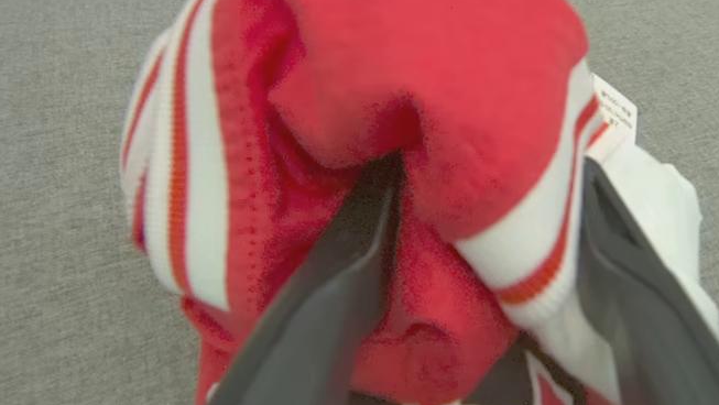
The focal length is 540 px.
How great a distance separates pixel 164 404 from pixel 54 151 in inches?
4.03

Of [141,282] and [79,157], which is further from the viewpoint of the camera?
[79,157]

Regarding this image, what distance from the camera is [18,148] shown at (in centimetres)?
21.1

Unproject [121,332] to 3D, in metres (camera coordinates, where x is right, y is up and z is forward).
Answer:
(-0.067, -0.037, 0.175)

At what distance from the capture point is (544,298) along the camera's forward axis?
82 millimetres

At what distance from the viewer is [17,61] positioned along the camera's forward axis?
0.240 m

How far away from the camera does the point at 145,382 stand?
16.7 centimetres

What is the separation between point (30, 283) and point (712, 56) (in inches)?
13.13

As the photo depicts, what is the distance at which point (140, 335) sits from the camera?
0.175m

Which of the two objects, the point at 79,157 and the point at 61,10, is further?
the point at 61,10

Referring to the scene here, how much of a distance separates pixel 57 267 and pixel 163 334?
0.041 meters

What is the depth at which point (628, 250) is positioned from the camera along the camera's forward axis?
0.077 meters

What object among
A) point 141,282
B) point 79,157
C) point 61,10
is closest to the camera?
point 141,282

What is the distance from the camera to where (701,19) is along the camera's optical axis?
0.299 metres

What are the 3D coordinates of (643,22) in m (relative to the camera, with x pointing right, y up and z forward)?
(0.170, 0.108, 0.291)

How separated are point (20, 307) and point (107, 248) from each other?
0.027 meters

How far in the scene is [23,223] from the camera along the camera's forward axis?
0.193m

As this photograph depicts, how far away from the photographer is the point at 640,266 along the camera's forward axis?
74 millimetres

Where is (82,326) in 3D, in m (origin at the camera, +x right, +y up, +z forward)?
(-0.078, -0.035, 0.175)

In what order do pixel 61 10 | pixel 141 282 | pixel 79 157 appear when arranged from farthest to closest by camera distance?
1. pixel 61 10
2. pixel 79 157
3. pixel 141 282

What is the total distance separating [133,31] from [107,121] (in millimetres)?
59
